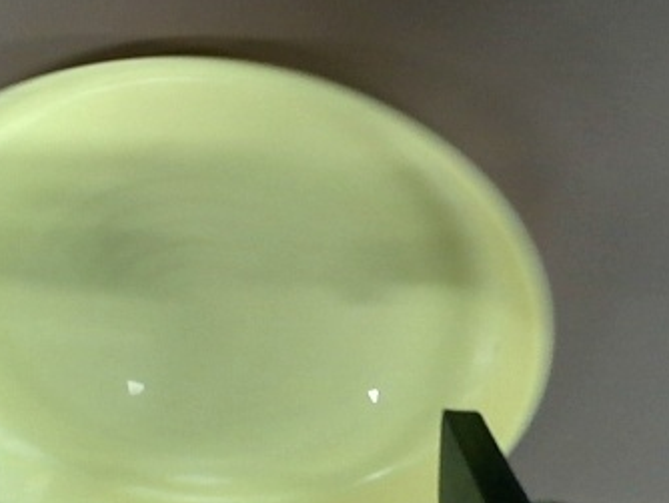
Measured from the fingertips, the yellow plate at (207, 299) is 6.0 cm away.
